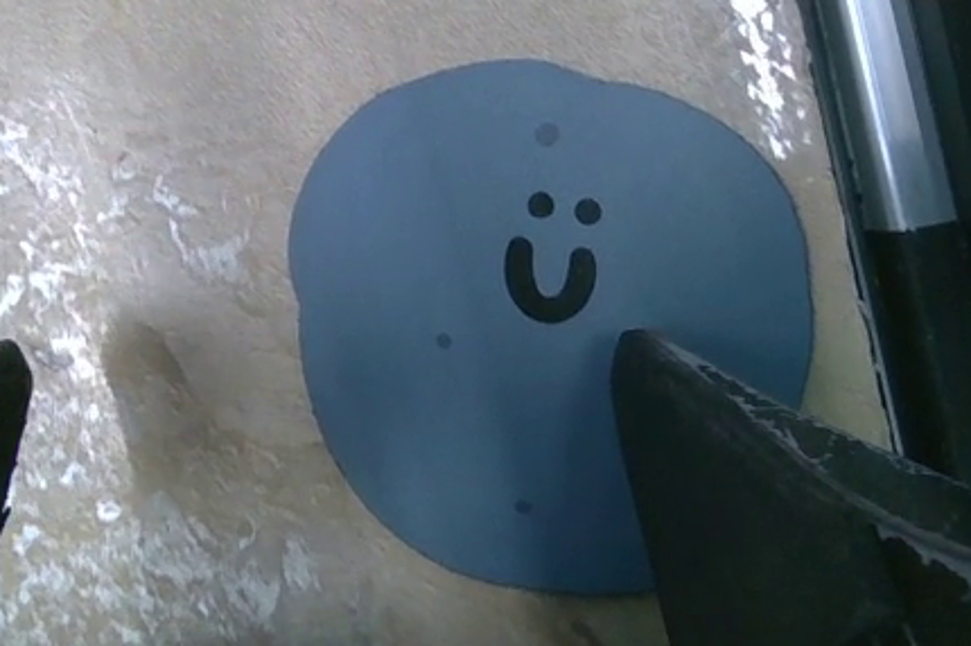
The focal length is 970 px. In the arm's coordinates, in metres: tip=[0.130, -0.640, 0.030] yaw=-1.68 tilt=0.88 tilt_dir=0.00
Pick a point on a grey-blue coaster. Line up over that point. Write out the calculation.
Grey-blue coaster: at (540, 213)
Spot straight below the gripper: (340, 344)
Gap right in the image ≈ 0.033 m
Gap up in the image ≈ 0.022 m
Image right, in the arm's axes = (cos(yaw), sin(yaw)) = (cos(-1.68), sin(-1.68)) = (-0.109, -0.994)
Image up, in the arm's axes = (-sin(yaw), cos(yaw)) = (0.994, -0.109)
Move = gap right × image right + gap up × image up = 0.033 × (-0.109, -0.994) + 0.022 × (0.994, -0.109) = (0.018, -0.035) m
Goal = tip + move = (0.130, -0.640) + (0.018, -0.035) = (0.148, -0.675) m
Length of the move = √(0.018² + (-0.035)²) = 0.039 m
Lined up to begin with (within 0.02 m)? 0.039 ≥ 0.02, so no
